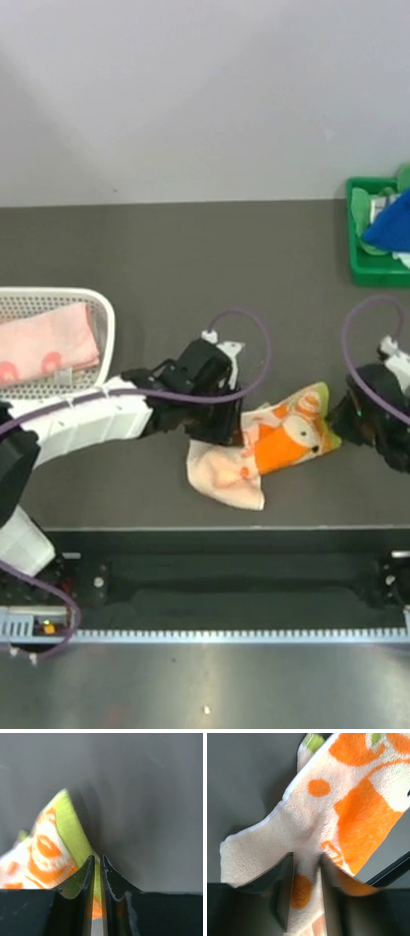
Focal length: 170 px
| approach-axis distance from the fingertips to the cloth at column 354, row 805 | 3.7 centimetres |
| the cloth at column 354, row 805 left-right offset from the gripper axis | 4.4 centimetres to the right |
